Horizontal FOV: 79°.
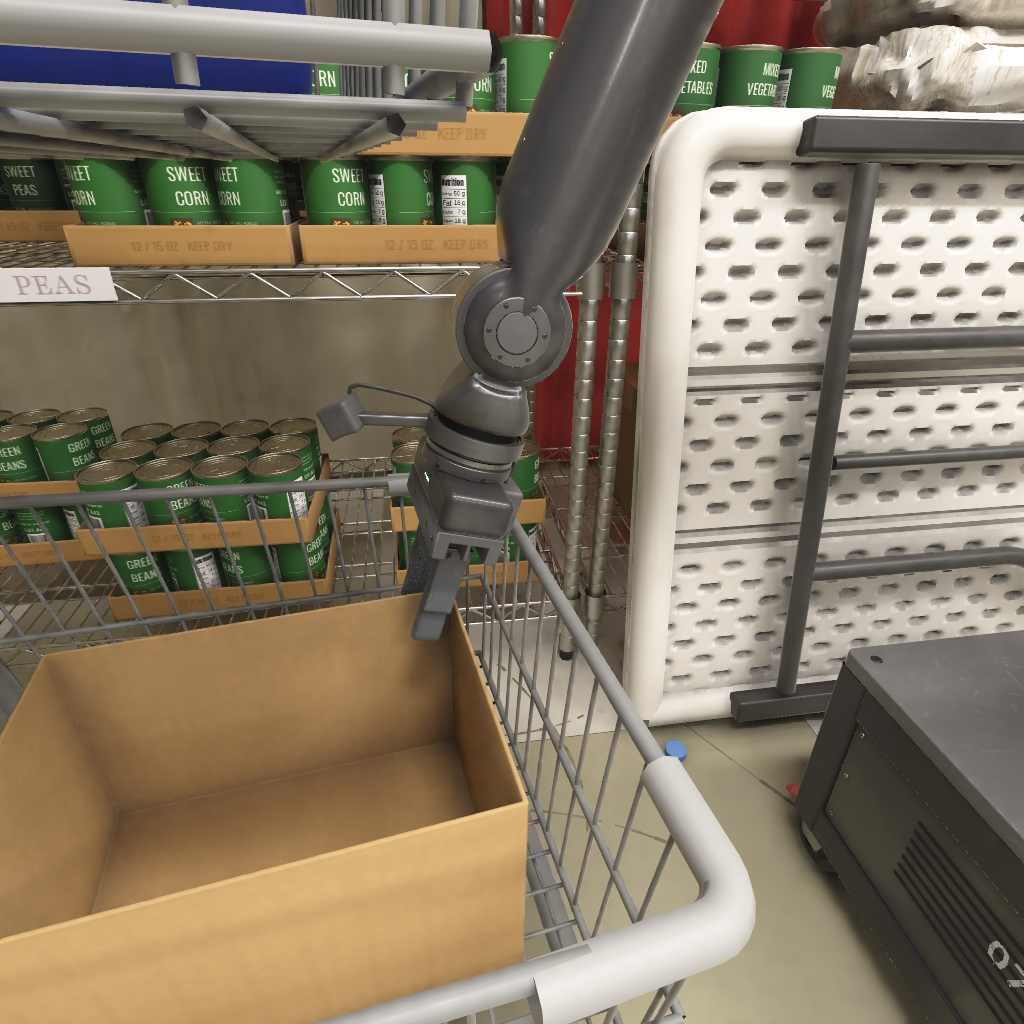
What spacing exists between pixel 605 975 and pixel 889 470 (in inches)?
32.04

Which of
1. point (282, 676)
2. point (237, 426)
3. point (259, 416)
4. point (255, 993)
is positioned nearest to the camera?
point (255, 993)

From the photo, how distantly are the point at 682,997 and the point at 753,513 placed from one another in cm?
54.7

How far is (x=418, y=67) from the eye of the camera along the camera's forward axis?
9.6 centimetres

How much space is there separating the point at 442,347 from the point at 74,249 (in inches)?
34.34

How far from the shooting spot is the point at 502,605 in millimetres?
558

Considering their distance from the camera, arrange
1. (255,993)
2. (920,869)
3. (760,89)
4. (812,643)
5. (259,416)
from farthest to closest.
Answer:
(259,416) > (812,643) > (760,89) > (920,869) > (255,993)

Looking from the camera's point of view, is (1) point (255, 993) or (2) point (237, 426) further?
(2) point (237, 426)

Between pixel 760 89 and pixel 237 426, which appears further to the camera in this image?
pixel 237 426

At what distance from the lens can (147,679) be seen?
446 millimetres

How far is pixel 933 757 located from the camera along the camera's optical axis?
0.526 meters

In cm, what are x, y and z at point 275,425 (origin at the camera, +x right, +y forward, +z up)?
(-39.4, 103.1, 14.4)

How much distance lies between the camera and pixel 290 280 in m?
1.361

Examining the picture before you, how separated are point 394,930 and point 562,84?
466mm

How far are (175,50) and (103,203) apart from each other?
0.750m

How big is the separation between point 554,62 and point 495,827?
0.410m

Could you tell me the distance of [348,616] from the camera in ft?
1.545

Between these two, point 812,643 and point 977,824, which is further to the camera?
point 812,643

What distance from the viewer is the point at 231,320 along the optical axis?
4.518 feet

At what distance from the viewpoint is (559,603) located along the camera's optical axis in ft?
1.344

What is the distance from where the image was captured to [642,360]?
752 mm

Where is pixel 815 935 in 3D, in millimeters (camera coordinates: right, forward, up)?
(327, 669, -457)

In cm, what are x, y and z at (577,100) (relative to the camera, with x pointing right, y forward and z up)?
(3.5, 32.8, 21.7)
